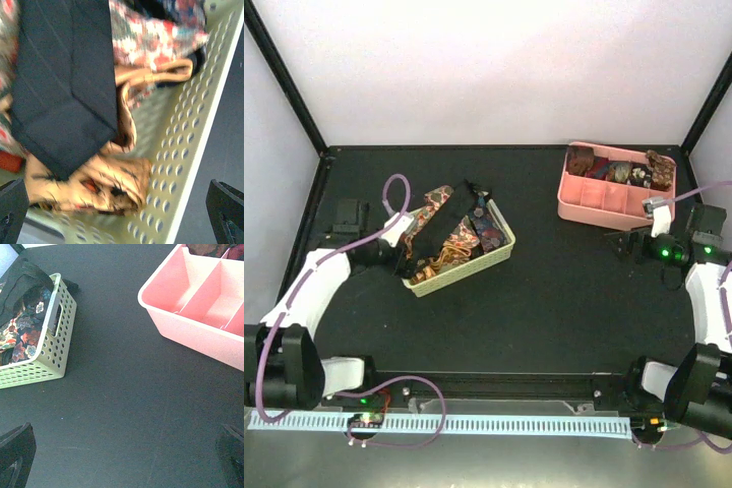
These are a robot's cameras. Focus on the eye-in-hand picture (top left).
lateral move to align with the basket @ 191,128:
right 6.6 cm
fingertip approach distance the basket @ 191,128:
9.0 cm
